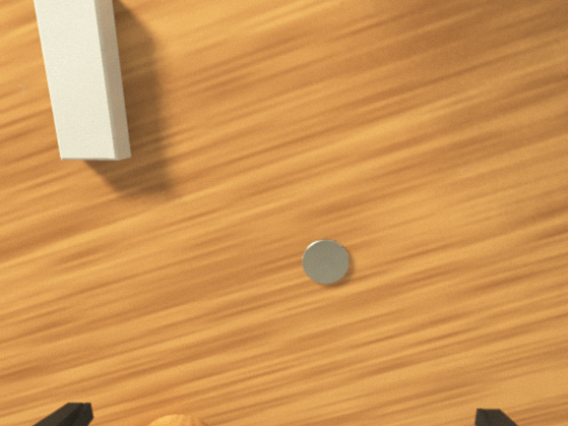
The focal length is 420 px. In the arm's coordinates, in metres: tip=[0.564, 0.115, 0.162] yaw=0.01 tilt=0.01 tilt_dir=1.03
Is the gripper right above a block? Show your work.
Block: at (84, 76)
Spot straight below the gripper: (302, 259)
Offset right in the picture ≈ -0.082 m
Offset up in the picture ≈ 0.079 m
Picture right, in the arm's axes = (cos(yaw), sin(yaw)) = (cos(0.01), sin(0.01)) = (1.000, 0.010)
Picture up, in the arm's axes = (-sin(yaw), cos(yaw)) = (-0.010, 1.000)
Move = offset right × picture right + offset up × picture up = -0.082 × (1.000, 0.010) + 0.079 × (-0.010, 1.000) = (-0.083, 0.078) m
New position = tip + move = (0.564, 0.115) + (-0.083, 0.078) = (0.481, 0.193) m
Distance to move = √((-0.083)² + 0.078²) = 0.114 m
Lined up (within 0.02 m)? 0.114 ≥ 0.02, so no
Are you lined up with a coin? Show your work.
Coin: at (325, 261)
Spot straight below the gripper: (302, 259)
Offset right in the picture ≈ 0.010 m
Offset up in the picture ≈ 0.000 m
Picture right, in the arm's axes = (cos(yaw), sin(yaw)) = (cos(0.01), sin(0.01)) = (1.000, 0.010)
Picture up, in the arm's axes = (-sin(yaw), cos(yaw)) = (-0.010, 1.000)
Move = offset right × picture right + offset up × picture up = 0.010 × (1.000, 0.010) + 0.000 × (-0.010, 1.000) = (0.010, 0.000) m
New position = tip + move = (0.564, 0.115) + (0.010, 0.000) = (0.574, 0.115) m
Distance to move = √(0.010² + 0.000²) = 0.010 m
Lined up (within 0.02 m)? 0.010 < 0.02, so yes
